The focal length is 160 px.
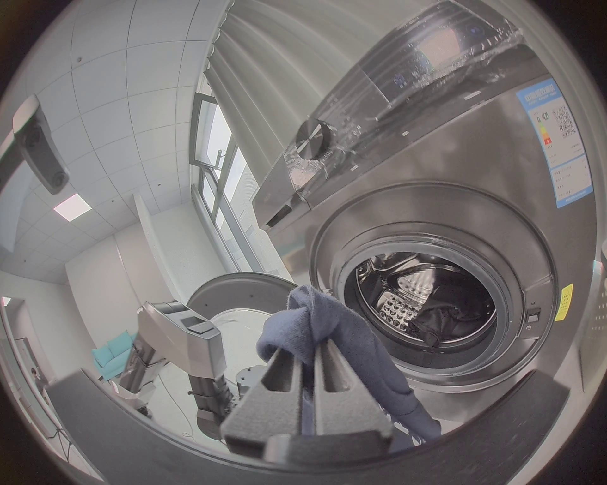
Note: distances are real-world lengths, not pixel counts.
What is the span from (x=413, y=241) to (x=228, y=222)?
9.375ft

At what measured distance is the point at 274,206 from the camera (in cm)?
34.3

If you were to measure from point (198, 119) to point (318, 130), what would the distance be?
2.628 meters

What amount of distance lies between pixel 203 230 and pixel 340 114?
4281 millimetres

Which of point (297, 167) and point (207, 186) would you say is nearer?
point (297, 167)

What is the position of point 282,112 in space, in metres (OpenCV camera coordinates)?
(-0.128, -0.766, 0.809)

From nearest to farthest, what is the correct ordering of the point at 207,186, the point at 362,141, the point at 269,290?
the point at 362,141 → the point at 269,290 → the point at 207,186

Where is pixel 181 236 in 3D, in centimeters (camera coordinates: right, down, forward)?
(-287.3, -13.7, 330.6)

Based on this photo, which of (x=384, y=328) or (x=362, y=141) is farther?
(x=384, y=328)

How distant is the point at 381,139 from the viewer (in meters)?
0.149

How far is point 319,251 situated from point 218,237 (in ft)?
12.263

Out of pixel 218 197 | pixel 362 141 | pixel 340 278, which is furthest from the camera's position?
pixel 218 197

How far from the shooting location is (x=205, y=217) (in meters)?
3.391

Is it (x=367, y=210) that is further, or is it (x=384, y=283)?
(x=384, y=283)

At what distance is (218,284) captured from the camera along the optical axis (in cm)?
35.3

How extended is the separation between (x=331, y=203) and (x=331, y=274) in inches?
6.14

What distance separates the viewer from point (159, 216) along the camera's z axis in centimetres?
313.2

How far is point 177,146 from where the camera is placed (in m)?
2.035

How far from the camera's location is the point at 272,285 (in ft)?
1.169

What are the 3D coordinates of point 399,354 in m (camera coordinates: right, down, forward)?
(0.222, 0.261, 0.302)

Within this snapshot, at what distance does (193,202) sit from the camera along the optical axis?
3684mm

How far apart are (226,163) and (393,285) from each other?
2.394m

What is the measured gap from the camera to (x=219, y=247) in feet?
11.315
